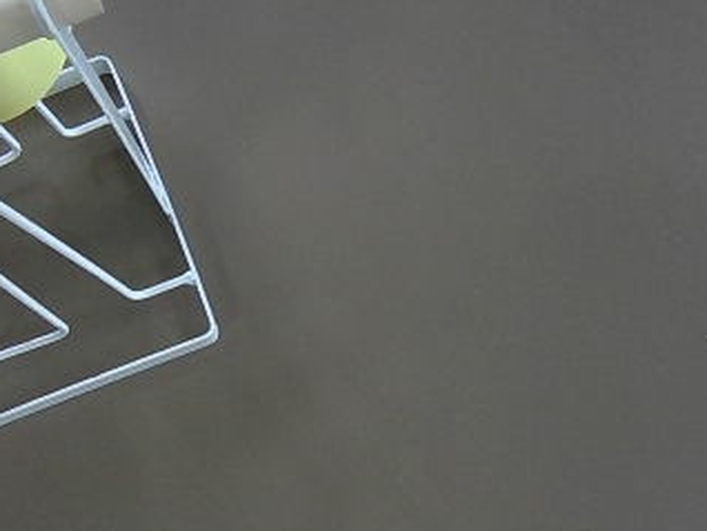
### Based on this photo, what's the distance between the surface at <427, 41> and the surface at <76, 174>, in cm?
approx. 16.2 cm

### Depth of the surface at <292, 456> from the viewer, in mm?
approx. 419 mm

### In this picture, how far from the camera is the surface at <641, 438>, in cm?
approx. 42.3 cm

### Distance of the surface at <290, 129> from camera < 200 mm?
no

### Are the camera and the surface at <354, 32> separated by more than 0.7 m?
no

